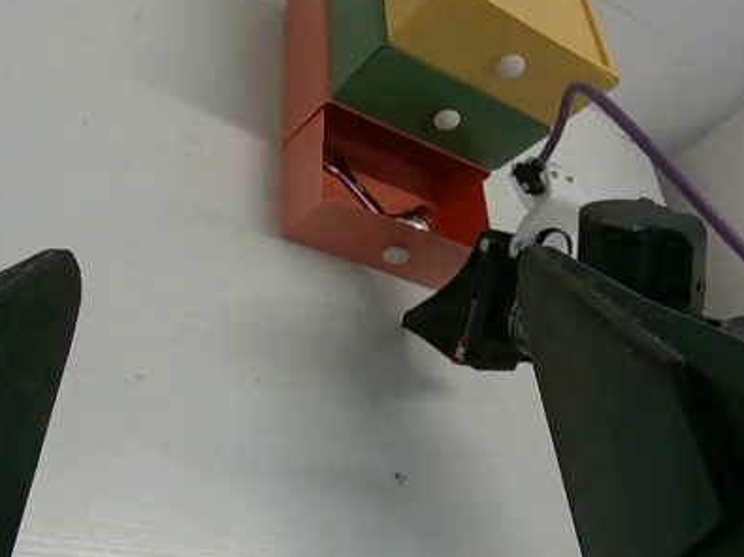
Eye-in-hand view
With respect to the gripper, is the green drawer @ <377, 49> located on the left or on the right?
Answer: right
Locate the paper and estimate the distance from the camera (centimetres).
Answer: not in this picture
